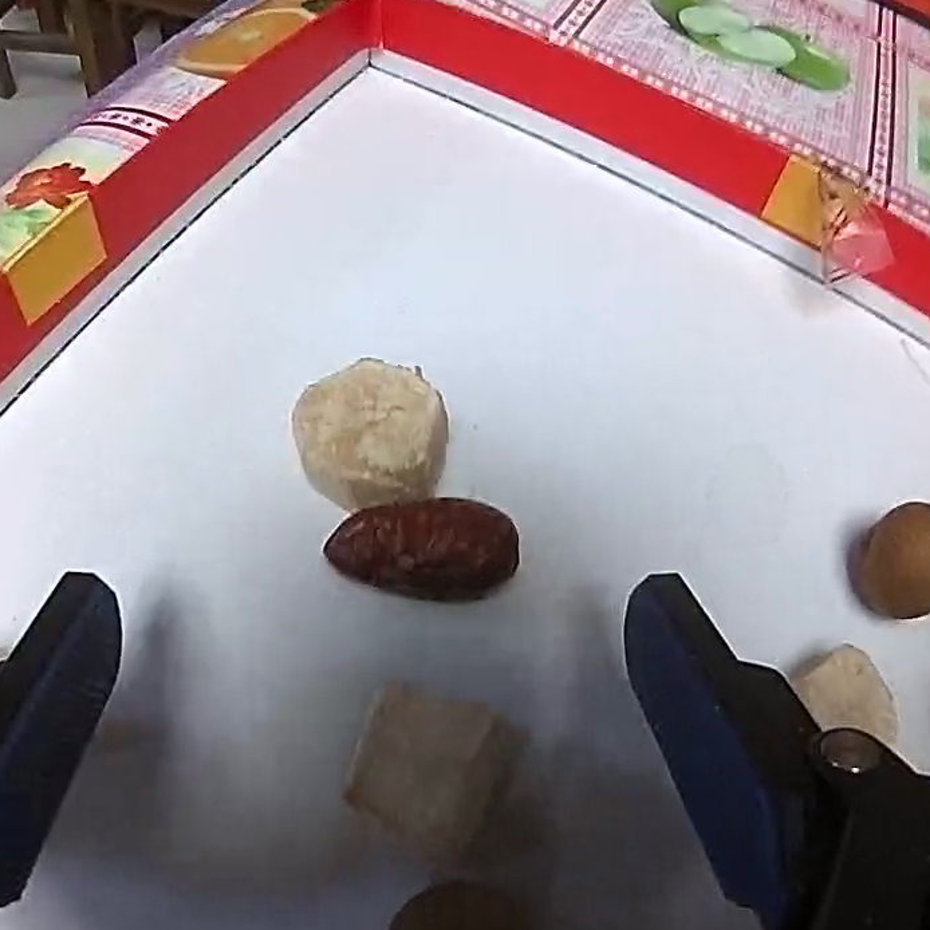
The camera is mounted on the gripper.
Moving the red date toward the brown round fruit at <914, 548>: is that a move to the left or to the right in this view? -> Right
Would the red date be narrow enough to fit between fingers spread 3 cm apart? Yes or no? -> Yes
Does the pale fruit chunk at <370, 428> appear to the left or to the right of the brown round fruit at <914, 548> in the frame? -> Left
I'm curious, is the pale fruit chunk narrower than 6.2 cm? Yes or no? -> Yes
